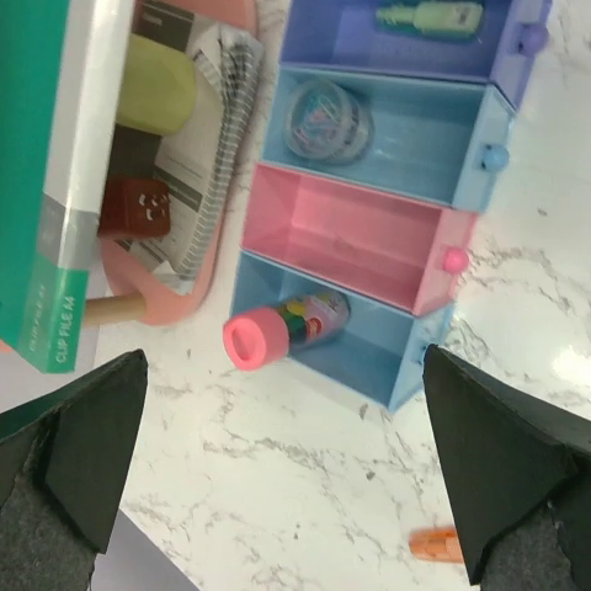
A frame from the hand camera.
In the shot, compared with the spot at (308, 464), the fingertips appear higher.
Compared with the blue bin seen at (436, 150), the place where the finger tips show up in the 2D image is lower.
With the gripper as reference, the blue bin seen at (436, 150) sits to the right.
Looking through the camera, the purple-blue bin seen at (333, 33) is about 0.41 metres away.
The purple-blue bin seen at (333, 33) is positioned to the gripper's right.
